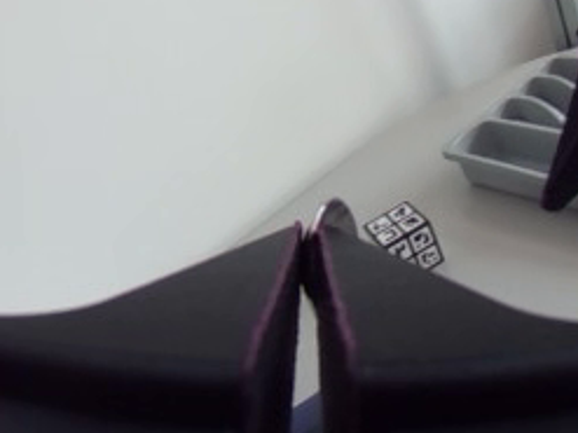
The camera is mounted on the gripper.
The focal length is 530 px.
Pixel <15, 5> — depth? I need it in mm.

~599 mm

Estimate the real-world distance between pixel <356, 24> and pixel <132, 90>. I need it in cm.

~41.7 cm

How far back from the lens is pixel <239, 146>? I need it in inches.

~32.4 in

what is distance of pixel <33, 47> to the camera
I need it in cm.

~62.8 cm

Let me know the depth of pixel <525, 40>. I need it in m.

~1.151 m

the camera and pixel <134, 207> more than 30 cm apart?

Yes

